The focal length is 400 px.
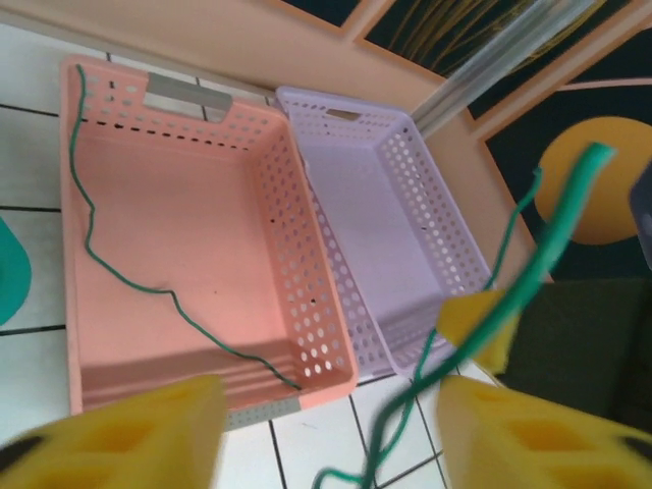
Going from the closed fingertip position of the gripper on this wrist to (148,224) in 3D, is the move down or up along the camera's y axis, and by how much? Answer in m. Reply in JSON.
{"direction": "up", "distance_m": 0.055}

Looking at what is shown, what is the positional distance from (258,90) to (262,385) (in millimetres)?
402

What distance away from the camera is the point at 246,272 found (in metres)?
0.414

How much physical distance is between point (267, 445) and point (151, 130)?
1.038 ft

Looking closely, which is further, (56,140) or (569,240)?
(569,240)

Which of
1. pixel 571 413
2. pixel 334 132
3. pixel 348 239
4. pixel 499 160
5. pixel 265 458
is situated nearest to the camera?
pixel 571 413

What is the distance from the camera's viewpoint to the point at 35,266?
0.306m

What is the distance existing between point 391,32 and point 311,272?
1.283ft

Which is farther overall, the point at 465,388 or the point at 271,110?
the point at 271,110

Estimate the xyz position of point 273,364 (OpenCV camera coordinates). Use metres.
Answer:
(-0.049, 0.113, 0.388)

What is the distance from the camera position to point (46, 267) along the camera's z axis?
0.310 m

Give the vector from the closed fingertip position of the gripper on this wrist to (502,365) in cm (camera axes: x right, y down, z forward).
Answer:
(6.0, 0.7, 4.4)

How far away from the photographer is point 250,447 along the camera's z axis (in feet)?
1.127

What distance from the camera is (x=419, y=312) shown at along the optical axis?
1.807 ft

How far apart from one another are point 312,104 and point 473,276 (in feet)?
1.045

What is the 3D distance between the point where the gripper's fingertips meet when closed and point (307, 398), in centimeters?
22.4

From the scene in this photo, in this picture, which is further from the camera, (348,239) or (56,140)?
(348,239)

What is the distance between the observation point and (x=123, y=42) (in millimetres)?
464

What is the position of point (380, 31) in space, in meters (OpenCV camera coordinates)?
(0.079, -0.302, 0.561)

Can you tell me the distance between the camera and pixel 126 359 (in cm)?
31.3

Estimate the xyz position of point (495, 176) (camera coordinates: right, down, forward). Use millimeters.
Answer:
(288, -118, 674)

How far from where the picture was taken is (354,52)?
0.583 meters

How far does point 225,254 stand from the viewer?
1.338 ft

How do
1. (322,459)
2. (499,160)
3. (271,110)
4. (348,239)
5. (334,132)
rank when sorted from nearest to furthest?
1. (322,459)
2. (271,110)
3. (348,239)
4. (334,132)
5. (499,160)

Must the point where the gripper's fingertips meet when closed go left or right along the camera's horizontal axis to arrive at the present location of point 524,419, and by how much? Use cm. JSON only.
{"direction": "right", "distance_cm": 3.4}

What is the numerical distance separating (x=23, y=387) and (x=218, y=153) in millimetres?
280
